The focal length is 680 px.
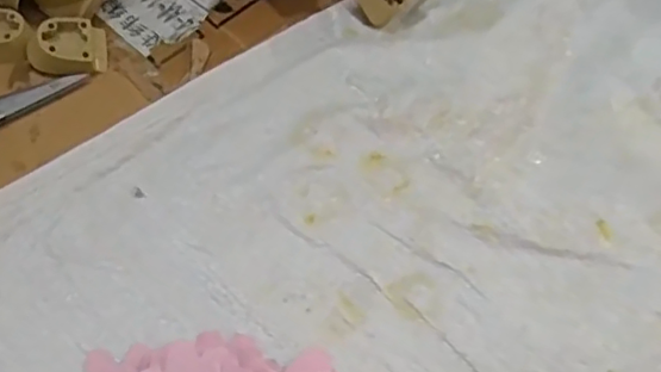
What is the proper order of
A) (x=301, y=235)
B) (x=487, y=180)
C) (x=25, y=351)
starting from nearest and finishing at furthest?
1. (x=25, y=351)
2. (x=301, y=235)
3. (x=487, y=180)

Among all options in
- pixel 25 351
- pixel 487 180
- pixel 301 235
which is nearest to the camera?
pixel 25 351

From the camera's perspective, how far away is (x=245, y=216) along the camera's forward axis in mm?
452

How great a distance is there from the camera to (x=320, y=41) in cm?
53.6

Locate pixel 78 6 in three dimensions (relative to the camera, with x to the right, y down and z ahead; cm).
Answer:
(-18.9, -13.5, 49.4)

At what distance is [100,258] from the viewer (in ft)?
1.353

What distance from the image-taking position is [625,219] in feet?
1.663

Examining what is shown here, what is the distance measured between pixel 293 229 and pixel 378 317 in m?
0.077

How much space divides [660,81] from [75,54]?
420 millimetres

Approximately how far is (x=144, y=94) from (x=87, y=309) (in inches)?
6.59

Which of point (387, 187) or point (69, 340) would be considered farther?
point (387, 187)

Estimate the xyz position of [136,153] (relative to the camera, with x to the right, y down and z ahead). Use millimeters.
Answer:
(-135, -24, 460)

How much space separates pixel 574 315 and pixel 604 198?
9.2cm

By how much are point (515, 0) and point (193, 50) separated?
24.6 centimetres

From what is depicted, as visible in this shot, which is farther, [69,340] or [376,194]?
[376,194]

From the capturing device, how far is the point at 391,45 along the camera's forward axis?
1.755 feet

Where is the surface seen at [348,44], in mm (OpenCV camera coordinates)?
(8, -104, 535)

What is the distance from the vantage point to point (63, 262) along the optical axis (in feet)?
1.321

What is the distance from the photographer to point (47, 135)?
0.448m

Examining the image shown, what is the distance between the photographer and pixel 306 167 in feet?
1.571

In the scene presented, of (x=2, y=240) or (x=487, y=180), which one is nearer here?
(x=2, y=240)

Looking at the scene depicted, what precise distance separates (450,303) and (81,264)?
23.3 centimetres

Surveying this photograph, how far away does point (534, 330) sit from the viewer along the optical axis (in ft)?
1.479
